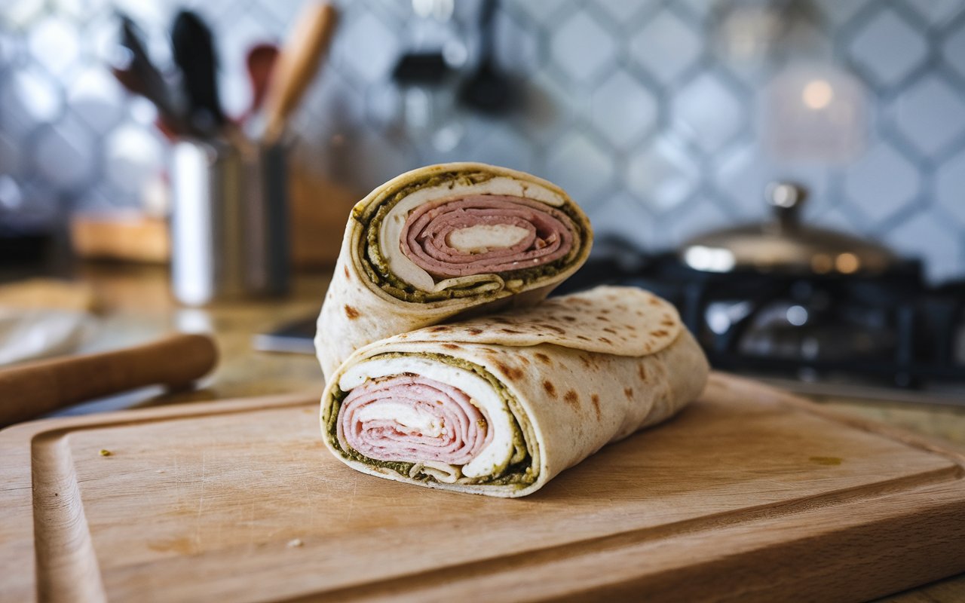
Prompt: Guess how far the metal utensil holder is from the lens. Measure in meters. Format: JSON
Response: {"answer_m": 1.36}

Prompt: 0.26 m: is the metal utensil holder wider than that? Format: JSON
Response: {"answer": false}

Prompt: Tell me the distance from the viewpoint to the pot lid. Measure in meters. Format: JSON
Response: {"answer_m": 1.14}

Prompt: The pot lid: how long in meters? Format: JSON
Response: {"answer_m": 0.18}

